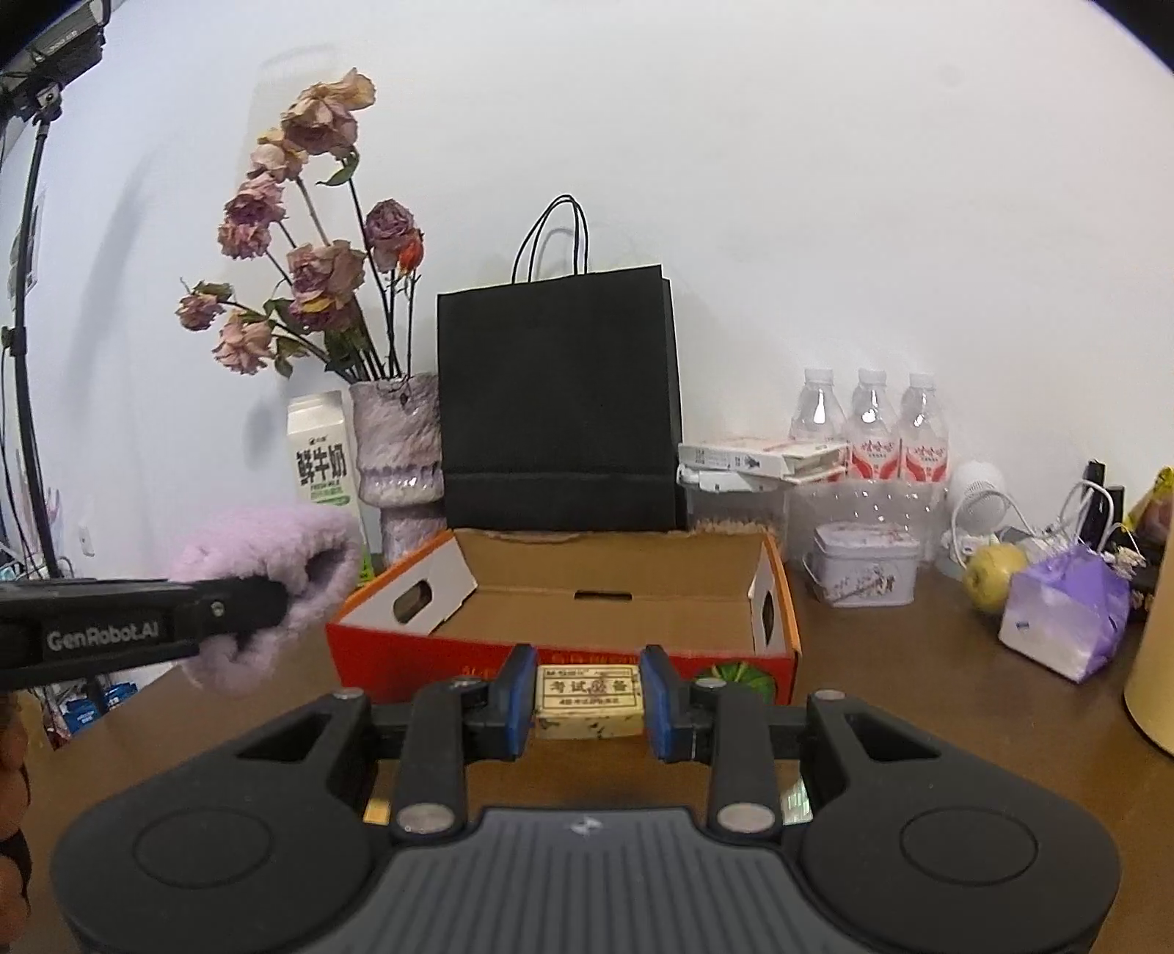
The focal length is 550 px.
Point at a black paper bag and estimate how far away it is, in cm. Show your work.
Pixel: (560, 392)
Opposite edges: (554, 278), (565, 530)
Size in the image = √((565 − 554)² + (530 − 278)²) = 252 px
True size ≈ 25.3 cm
Depth = focal length × true size / size in the image = 550 × 25.3 / 252 = 55.2 cm
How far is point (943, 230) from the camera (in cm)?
45.6
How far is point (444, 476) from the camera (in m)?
0.581
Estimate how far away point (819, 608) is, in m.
0.484
